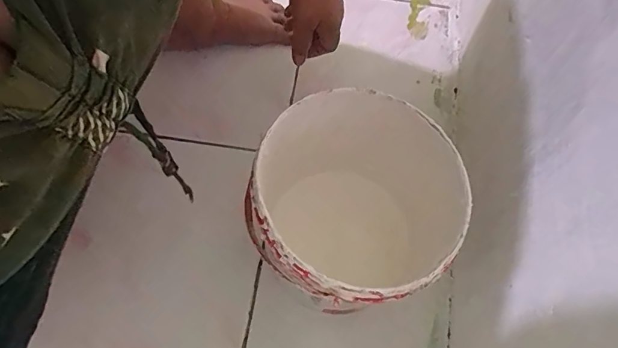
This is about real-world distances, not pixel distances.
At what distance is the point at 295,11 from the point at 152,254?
31.6 cm

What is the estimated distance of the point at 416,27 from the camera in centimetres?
62.3

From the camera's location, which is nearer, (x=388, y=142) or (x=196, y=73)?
(x=388, y=142)

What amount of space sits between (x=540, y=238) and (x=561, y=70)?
0.126 metres

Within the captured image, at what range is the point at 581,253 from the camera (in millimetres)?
253

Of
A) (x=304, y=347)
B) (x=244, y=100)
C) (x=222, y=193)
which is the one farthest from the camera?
(x=244, y=100)

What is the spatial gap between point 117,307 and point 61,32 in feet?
1.178

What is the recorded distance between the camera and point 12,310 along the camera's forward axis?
0.260 metres

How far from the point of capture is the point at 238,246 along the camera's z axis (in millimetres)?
488

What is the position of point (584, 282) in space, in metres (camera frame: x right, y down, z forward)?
(0.161, 0.063, 0.245)

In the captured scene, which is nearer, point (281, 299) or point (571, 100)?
point (571, 100)

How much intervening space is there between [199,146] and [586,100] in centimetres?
40.8

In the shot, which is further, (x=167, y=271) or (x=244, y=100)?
(x=244, y=100)

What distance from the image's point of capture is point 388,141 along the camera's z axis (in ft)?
1.313

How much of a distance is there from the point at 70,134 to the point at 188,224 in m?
0.296

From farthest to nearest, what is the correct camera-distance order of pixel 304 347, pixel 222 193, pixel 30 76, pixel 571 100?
1. pixel 222 193
2. pixel 304 347
3. pixel 571 100
4. pixel 30 76

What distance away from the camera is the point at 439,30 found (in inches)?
24.44

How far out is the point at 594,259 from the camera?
0.240m

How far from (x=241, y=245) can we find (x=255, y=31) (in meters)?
0.284

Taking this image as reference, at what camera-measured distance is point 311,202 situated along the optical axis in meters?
0.491

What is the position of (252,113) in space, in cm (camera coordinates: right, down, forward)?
(-8.2, -8.8, 60.7)

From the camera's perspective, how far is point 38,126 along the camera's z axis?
0.192 m

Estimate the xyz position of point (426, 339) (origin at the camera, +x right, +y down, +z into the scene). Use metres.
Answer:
(0.130, 0.183, 0.463)
